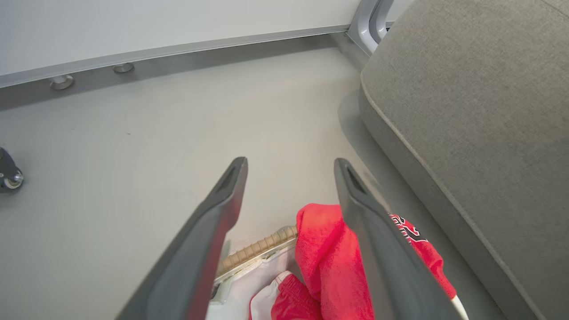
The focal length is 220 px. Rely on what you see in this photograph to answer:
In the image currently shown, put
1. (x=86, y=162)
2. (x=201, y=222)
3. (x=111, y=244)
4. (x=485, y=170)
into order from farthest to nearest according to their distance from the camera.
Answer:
(x=86, y=162) → (x=111, y=244) → (x=485, y=170) → (x=201, y=222)

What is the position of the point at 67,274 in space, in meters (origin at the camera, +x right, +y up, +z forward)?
(-0.285, -0.159, 0.260)

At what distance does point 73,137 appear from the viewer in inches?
13.64

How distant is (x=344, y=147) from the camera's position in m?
0.461

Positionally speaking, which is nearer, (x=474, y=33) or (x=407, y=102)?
(x=474, y=33)

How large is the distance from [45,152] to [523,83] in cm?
64.1

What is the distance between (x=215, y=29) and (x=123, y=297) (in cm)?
45.0

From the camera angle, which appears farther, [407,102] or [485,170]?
[407,102]

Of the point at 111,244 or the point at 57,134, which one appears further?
the point at 57,134

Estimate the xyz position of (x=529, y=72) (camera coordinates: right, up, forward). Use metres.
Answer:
(0.242, 0.079, 0.204)

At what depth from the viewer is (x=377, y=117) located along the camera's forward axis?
0.379 meters

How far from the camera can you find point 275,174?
395mm

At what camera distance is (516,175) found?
23.3 cm

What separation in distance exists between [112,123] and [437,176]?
54.1cm

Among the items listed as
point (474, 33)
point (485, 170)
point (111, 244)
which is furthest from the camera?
point (111, 244)

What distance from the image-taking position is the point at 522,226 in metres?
0.241

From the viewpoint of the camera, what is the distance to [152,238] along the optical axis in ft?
0.996

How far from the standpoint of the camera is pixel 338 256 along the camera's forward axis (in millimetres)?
187

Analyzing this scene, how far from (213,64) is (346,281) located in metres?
0.494

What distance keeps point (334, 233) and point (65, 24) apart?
17.57 inches

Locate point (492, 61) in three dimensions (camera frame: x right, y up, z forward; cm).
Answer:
(22.2, 9.8, 22.6)

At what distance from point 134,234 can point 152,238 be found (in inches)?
1.03

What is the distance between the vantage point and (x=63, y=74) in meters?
0.335
